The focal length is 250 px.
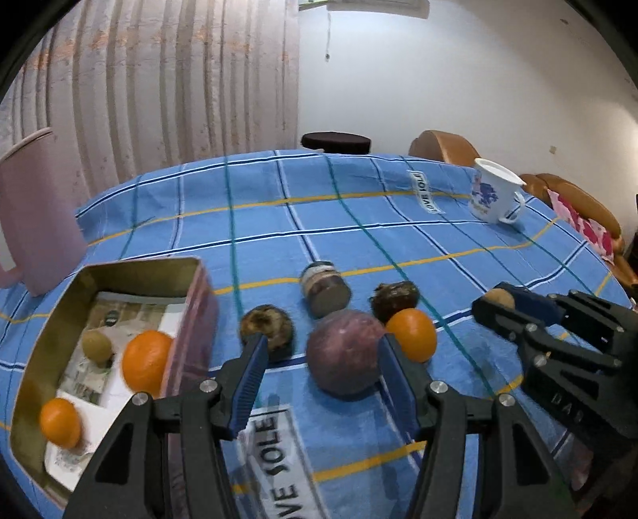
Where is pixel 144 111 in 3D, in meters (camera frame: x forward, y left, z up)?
(0.709, 0.814, 0.749)

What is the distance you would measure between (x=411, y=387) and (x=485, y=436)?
35 mm

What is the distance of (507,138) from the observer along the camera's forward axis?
1756 mm

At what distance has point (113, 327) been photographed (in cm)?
15.8

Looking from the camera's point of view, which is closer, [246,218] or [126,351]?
[126,351]

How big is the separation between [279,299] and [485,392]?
0.593ft

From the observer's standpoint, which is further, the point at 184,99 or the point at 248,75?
the point at 248,75

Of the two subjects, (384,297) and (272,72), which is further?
(272,72)

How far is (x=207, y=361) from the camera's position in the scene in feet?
0.488

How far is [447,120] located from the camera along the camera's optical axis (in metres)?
1.880

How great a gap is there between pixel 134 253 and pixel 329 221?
258 mm

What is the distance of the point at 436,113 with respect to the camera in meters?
1.870

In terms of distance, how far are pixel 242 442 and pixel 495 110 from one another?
9.814 ft

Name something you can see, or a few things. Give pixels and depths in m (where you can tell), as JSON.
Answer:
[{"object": "matt checked cloth", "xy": [359, 248], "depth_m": 0.265}, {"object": "metal tin", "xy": [48, 339]}]

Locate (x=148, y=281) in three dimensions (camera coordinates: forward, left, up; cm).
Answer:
(17.6, 15.2, -0.6)

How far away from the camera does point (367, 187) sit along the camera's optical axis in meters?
0.361

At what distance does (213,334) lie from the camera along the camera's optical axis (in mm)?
169

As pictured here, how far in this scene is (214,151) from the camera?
1224 mm
